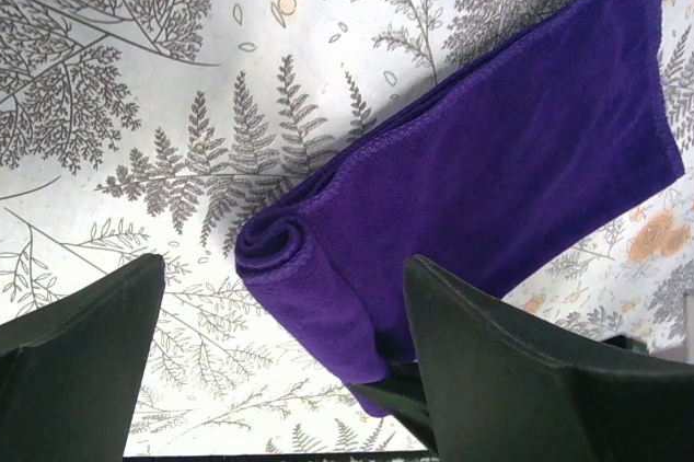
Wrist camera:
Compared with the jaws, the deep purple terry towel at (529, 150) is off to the right.
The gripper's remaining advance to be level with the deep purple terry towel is 10.2 cm.
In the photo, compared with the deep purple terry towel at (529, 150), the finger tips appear lower.
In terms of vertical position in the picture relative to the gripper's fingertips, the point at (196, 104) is further up.
